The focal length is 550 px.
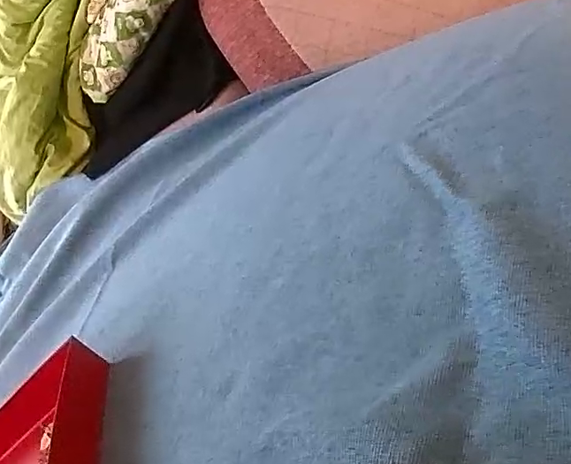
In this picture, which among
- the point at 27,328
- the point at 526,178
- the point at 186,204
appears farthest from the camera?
the point at 27,328

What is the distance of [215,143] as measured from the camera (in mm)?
523

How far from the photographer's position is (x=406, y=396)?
184 mm

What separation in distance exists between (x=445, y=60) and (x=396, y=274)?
0.664ft

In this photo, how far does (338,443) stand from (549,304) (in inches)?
3.65

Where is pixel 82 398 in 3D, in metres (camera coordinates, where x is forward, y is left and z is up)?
(0.322, 0.134, -0.096)

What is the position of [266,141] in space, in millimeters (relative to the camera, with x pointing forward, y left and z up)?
(450, 18, 75)

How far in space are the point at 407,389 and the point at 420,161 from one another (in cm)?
14.0

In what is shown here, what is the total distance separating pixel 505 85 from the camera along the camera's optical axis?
0.290 metres

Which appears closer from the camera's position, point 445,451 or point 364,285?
point 445,451

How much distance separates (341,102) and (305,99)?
6.8 centimetres

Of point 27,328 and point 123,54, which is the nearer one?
point 27,328

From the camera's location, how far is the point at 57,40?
64.6cm

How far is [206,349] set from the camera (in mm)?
292

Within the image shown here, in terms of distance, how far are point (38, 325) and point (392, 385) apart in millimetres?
425

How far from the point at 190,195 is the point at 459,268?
307 mm

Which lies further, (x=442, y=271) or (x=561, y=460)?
(x=442, y=271)

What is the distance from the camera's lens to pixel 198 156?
52.5 cm

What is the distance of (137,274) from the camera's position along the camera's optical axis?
0.436 metres

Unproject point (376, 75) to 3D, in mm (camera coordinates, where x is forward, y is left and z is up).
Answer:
(419, -66, 127)

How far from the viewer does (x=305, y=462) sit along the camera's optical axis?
193 millimetres

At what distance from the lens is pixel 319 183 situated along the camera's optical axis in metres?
0.336

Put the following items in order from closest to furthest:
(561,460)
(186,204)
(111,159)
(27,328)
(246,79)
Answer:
(561,460) → (186,204) → (27,328) → (246,79) → (111,159)
